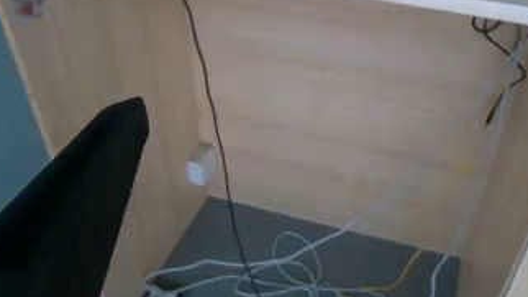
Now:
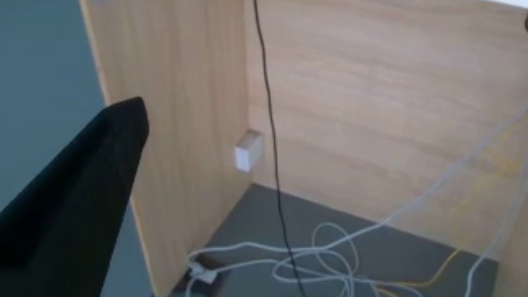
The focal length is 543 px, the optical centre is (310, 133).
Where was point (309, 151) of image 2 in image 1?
[264, 161]
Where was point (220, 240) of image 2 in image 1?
[177, 260]
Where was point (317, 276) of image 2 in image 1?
[280, 288]
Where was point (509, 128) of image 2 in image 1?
[462, 127]
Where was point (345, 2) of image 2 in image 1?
[290, 8]
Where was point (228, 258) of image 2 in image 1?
[187, 277]
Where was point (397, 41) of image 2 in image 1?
[346, 46]
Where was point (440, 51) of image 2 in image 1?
[389, 54]
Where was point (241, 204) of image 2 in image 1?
[198, 220]
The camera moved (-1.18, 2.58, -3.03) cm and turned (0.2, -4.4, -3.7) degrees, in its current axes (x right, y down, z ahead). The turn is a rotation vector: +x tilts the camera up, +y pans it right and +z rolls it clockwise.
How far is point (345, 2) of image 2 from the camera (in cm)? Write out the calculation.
In image 1: (290, 8)
Lens distortion: small
Corrected for the turn = (290, 8) rotated by (-0.2, 4.4, 3.7) degrees = (340, 10)
Shift in y = 10 - 2 = 8 px, too small to triangulate
Estimated depth ≈ 113.2 cm
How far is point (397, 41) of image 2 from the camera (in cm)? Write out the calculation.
In image 1: (346, 46)
Lens distortion: small
Corrected for the turn = (346, 46) rotated by (-0.2, 4.4, 3.7) degrees = (394, 51)
Shift in y = 51 - 41 = 10 px
Pixels from centre = 51 - 133 = -82 px
Depth = (focal length · move down - pixels from centre · move ahead) / shift = (543 · 2.58 - (-82) · (-3.03)) / 10 = (1400.94 - 248.46) / 10 = 1152.48 / 10 = 115.2 cm
